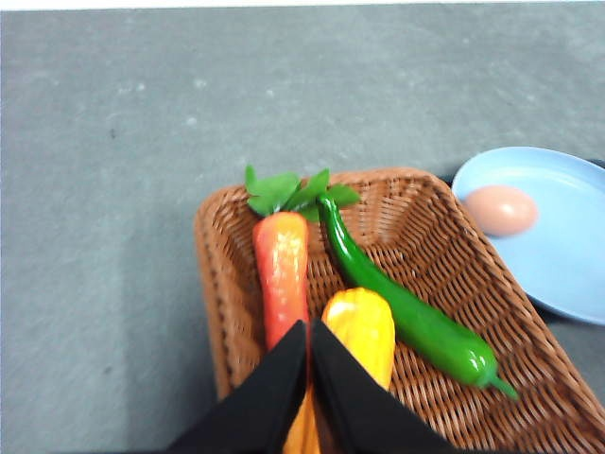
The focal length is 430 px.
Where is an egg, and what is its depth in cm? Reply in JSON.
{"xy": [503, 210], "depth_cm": 36.3}
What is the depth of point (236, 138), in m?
0.454
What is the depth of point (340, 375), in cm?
9.1
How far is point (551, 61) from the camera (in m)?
0.650
